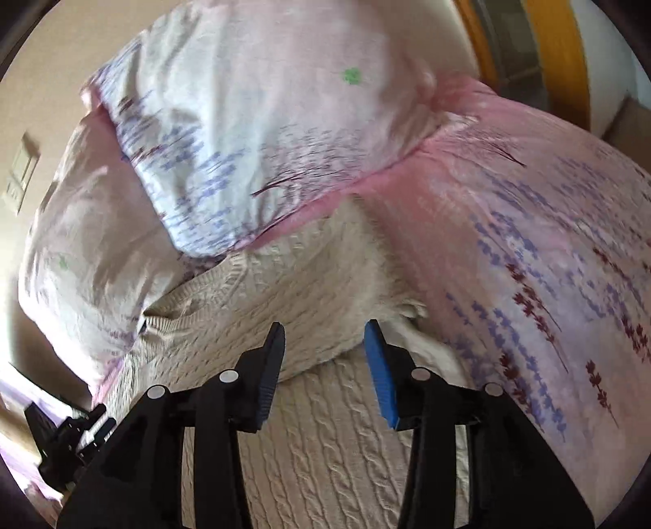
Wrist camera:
Find the distance between the point at <415, 418> and the camera. Tell me briefly.
=> Approximately 0.062 metres.
What distance separates the point at <275, 145> from the camera? Tell me briefly.
=> It's about 0.250 metres away.
I'm trying to figure out if the point at <463, 268> or the point at <437, 363> is closer to the camera. Which? Tell me briefly.
=> It's the point at <437, 363>.
